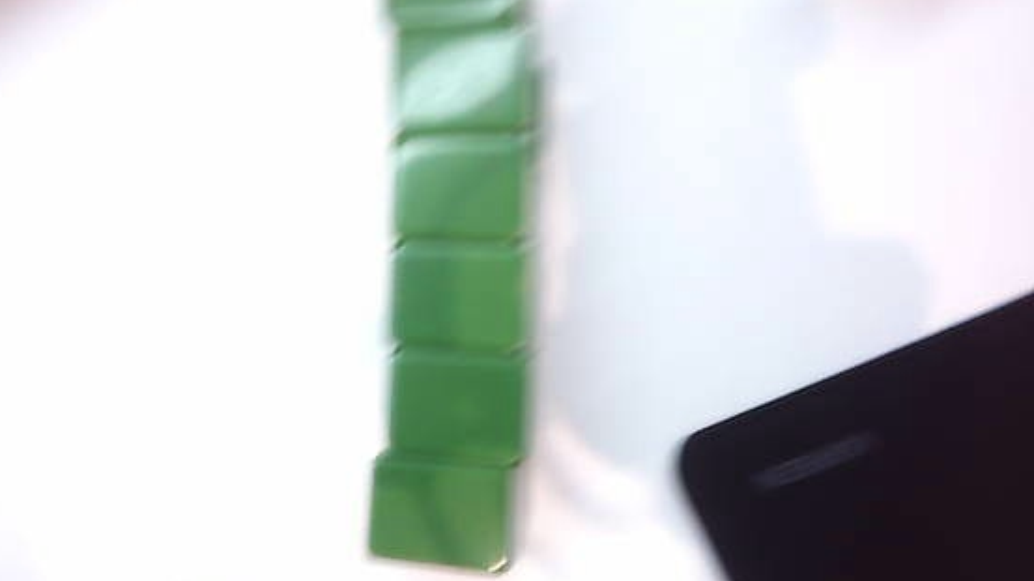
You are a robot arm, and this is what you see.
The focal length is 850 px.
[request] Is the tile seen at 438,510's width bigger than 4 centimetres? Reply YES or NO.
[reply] NO
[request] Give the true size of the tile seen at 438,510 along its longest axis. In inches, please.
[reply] The true length of the tile seen at 438,510, not its pixel size, is 1.6 inches.
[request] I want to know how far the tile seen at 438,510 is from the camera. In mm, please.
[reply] The tile seen at 438,510 appears at a camera distance of 250 millimetres.
